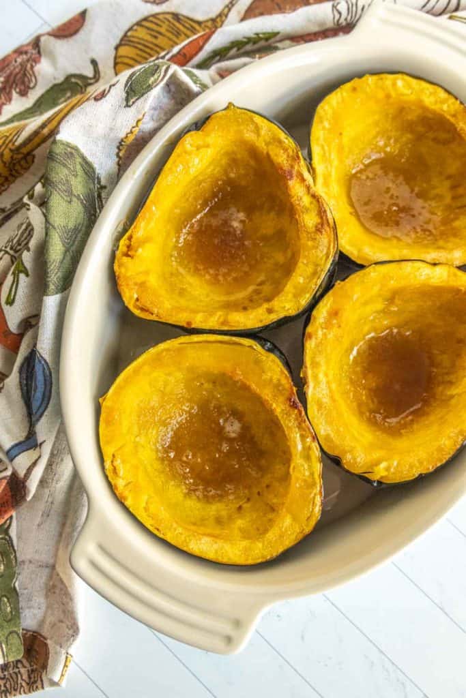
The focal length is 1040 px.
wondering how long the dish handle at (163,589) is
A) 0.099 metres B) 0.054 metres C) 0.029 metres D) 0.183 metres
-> A
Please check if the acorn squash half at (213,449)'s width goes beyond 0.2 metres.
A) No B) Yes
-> A
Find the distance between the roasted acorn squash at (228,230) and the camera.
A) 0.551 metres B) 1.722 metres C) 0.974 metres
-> A
